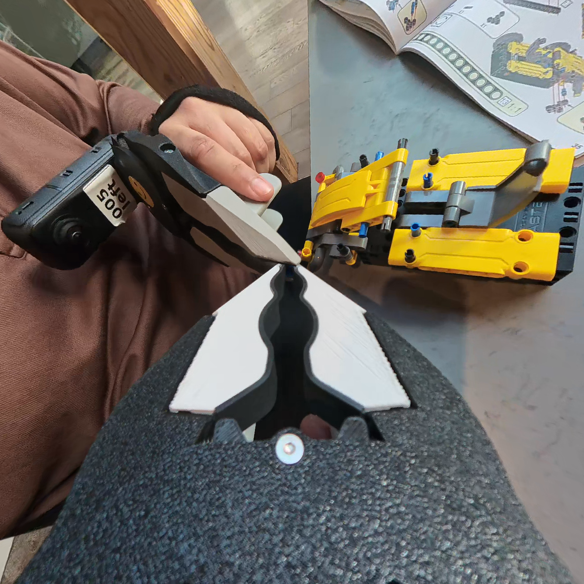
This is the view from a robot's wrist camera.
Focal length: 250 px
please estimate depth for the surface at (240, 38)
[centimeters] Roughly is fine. About 182 centimeters from the camera.
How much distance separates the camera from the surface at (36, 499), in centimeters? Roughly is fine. Somewhere near 18 centimeters.
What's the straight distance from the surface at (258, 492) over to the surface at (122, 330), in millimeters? Looks like 219 millimeters.
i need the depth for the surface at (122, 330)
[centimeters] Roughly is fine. Depth: 21 centimeters.
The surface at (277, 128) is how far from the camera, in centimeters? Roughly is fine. It's 133 centimeters away.
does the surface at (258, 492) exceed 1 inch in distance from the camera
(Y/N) Y
